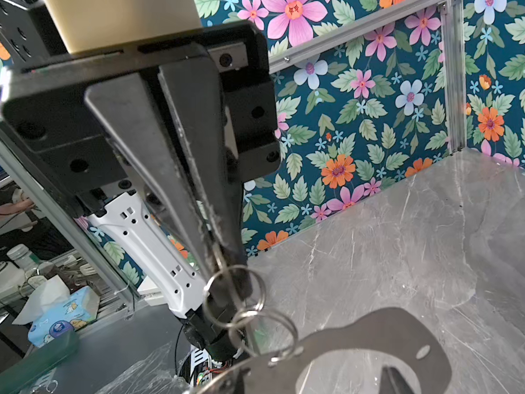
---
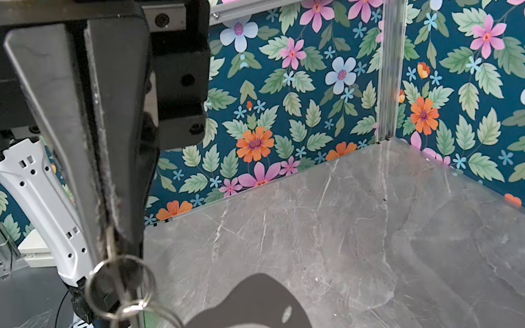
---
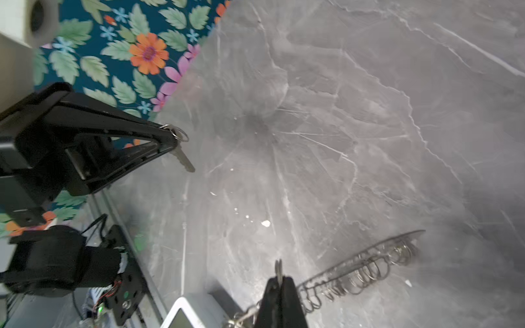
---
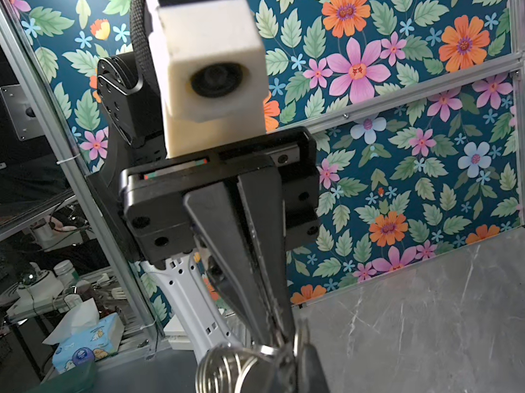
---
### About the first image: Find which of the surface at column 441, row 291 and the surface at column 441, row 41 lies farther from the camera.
That's the surface at column 441, row 41.

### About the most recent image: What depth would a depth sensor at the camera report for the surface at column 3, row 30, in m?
Around 0.627 metres.

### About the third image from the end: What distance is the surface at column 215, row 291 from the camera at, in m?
Around 0.584 metres.

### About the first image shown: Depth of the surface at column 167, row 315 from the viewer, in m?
That's 0.741 metres.

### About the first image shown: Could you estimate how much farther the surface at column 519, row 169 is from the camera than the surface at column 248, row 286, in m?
The surface at column 519, row 169 sits 0.544 metres further back.

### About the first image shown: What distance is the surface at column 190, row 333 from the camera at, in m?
It's 0.499 metres away.

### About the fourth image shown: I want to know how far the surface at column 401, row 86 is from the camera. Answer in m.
The camera is 0.706 metres from the surface at column 401, row 86.

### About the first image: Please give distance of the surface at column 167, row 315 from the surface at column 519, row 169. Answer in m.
Roughly 0.905 metres in a straight line.

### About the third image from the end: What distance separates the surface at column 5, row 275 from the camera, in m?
The camera is 0.658 metres from the surface at column 5, row 275.

